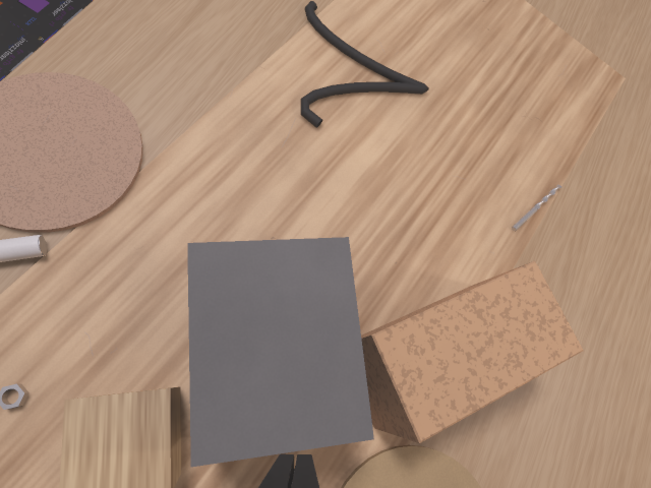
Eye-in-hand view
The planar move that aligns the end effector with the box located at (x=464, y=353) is 6 centimeters to the right and 0 centimeters up.
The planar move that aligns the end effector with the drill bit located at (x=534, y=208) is 14 centimeters to the right and 6 centimeters up.
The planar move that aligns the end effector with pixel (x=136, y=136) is 10 centimeters to the left and 10 centimeters up.
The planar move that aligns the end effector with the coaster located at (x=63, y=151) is 13 centimeters to the left and 9 centimeters up.
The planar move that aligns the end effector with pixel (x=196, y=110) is 7 centimeters to the left and 12 centimeters up.
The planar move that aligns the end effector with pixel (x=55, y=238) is 13 centimeters to the left and 5 centimeters up.
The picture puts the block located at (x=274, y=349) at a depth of 15 centimeters.
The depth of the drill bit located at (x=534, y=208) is 28 centimeters.
